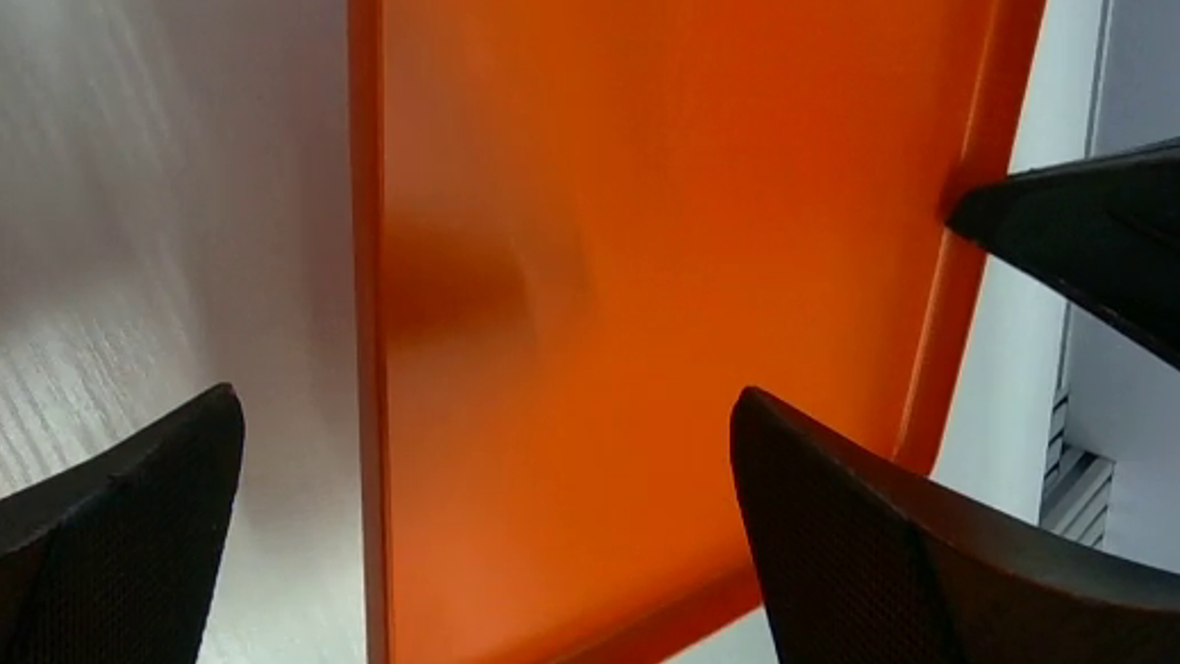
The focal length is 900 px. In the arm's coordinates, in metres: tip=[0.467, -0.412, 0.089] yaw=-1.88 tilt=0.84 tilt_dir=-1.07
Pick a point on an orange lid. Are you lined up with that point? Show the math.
Orange lid: pixel (696, 7)
Spot straight below the gripper: (434, 378)
Error right in the image ≈ 0.057 m
Error up in the image ≈ 0.064 m
Image right, in the arm's axes = (cos(yaw), sin(yaw)) = (cos(-1.88), sin(-1.88)) = (-0.304, -0.953)
Image up, in the arm's axes = (-sin(yaw), cos(yaw)) = (0.953, -0.304)
Move = error right × image right + error up × image up = 0.057 × (-0.304, -0.953) + 0.064 × (0.953, -0.304) = (0.044, -0.074) m
Goal = tip + move = (0.467, -0.412) + (0.044, -0.074) = (0.511, -0.486) m
Length of the move = √(0.044² + (-0.074)²) = 0.086 m
Lined up (within 0.02 m)? 0.086 ≥ 0.02, so no
